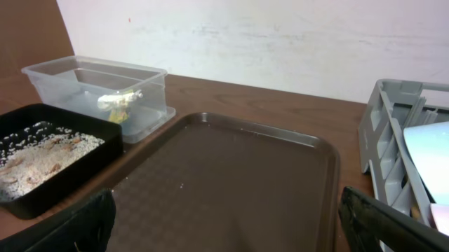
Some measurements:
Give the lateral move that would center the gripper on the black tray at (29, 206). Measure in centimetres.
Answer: Left by 23.7 centimetres
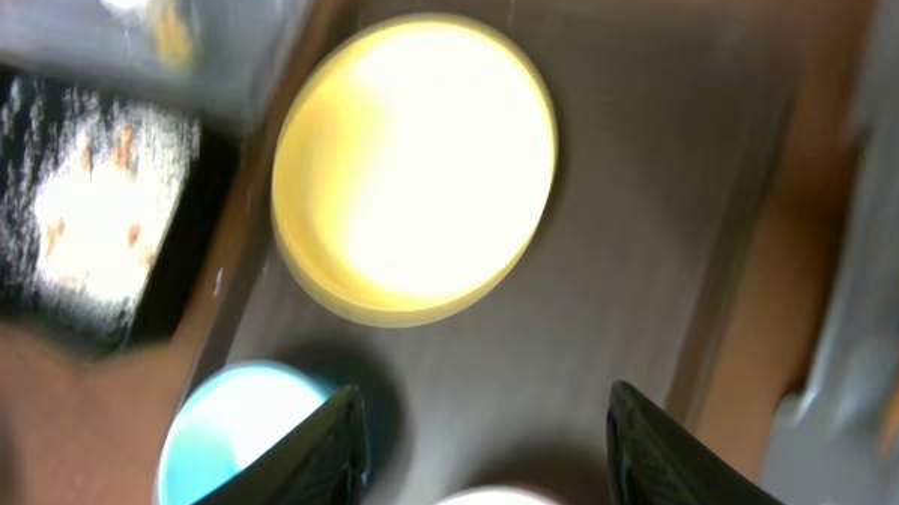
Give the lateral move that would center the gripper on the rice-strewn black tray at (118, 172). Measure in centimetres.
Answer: Left by 28.1 centimetres
